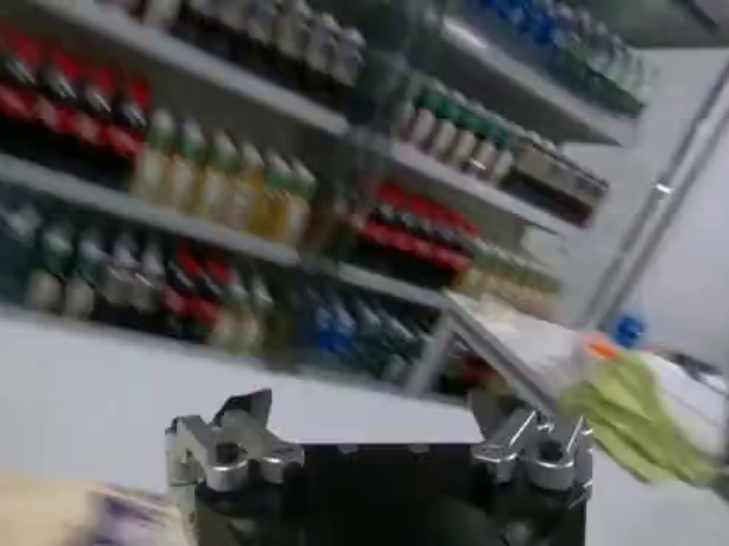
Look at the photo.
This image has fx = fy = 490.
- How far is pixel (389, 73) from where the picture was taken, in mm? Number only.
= 1144
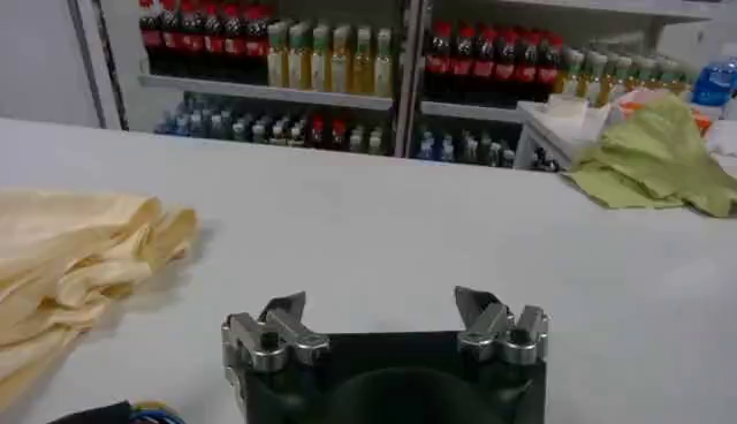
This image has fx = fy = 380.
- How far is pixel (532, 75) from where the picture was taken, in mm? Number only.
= 1234
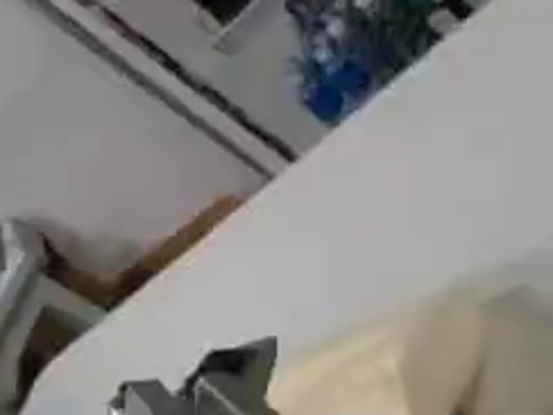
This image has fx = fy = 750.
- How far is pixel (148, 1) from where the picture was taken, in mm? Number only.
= 2126
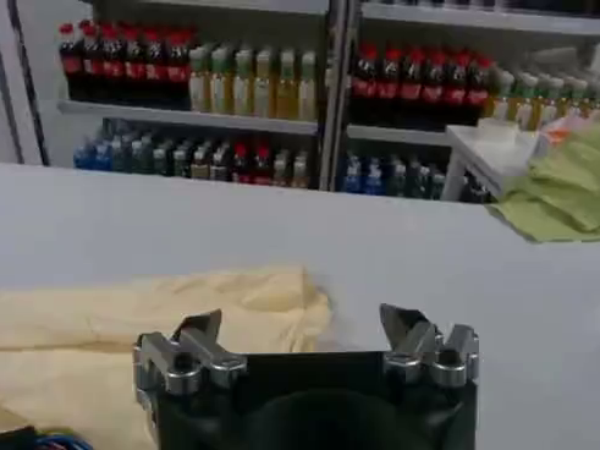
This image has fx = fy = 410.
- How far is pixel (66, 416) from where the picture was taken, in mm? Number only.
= 268
